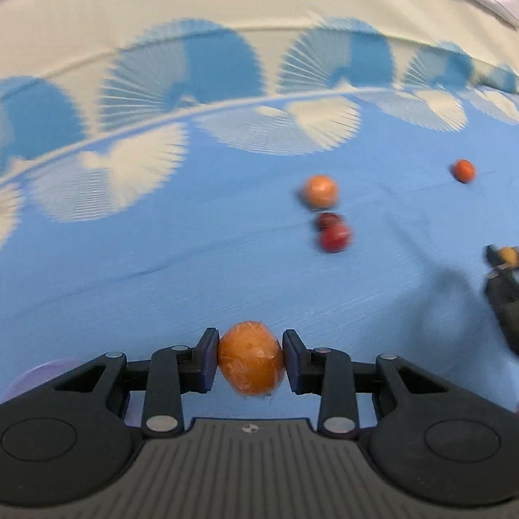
How wide does the orange fruit seen at column 250, row 357 measure (mm)? Just the number.
Answer: 30
Depth estimate for the orange fruit seen at column 250, row 357, please. [mm] Just the number.
Answer: 127
